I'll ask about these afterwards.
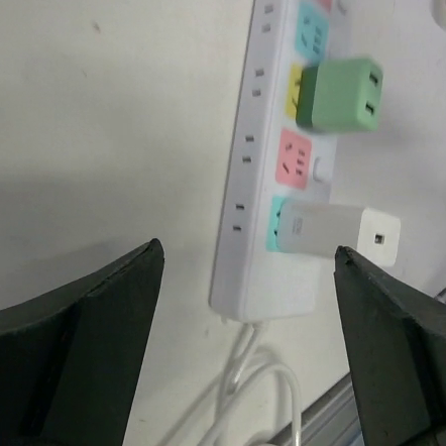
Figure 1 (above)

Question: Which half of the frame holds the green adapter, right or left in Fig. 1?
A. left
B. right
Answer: B

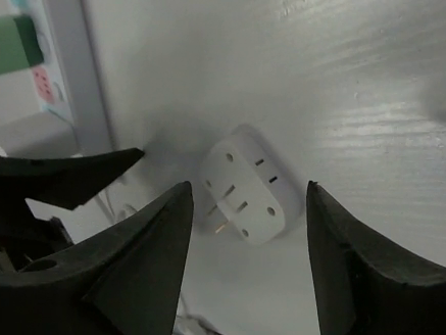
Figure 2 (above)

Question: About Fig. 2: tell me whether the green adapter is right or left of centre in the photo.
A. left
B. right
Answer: A

